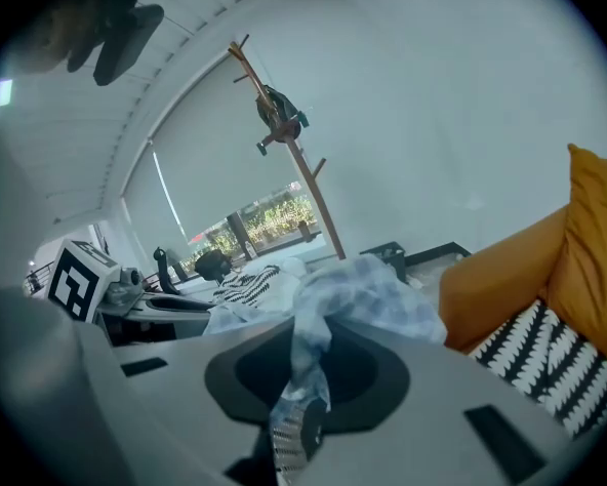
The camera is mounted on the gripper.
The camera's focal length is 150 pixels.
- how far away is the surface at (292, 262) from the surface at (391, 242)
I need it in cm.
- 67.0 centimetres
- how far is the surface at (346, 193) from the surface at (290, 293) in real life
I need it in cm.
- 71.4 centimetres
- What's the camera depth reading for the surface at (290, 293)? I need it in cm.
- 82.4 centimetres
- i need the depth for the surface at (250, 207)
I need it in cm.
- 147.7 centimetres
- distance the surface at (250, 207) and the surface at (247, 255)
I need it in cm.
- 51.4 centimetres
